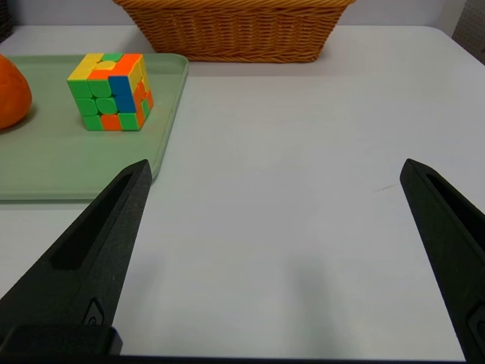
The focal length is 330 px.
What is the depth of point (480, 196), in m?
0.26
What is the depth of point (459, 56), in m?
0.47
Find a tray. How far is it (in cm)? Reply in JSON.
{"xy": [43, 160], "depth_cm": 29.4}
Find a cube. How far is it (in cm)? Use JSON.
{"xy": [108, 81], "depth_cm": 28.8}
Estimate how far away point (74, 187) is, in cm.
26.8
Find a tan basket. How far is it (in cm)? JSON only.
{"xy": [222, 31], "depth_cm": 41.0}
